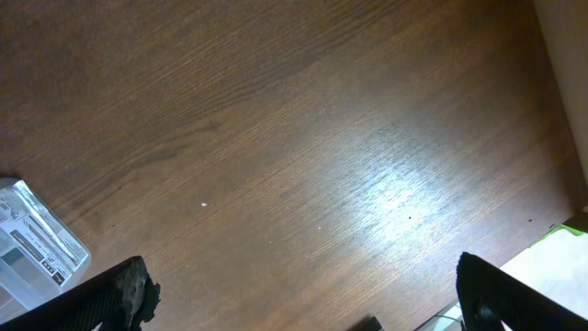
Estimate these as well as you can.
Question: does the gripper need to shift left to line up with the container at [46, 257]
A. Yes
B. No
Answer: A. Yes

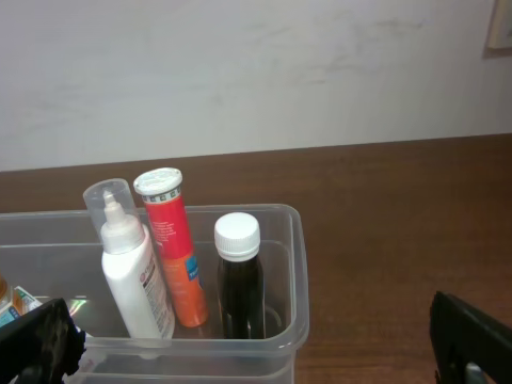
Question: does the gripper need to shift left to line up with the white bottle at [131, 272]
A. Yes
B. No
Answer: A. Yes

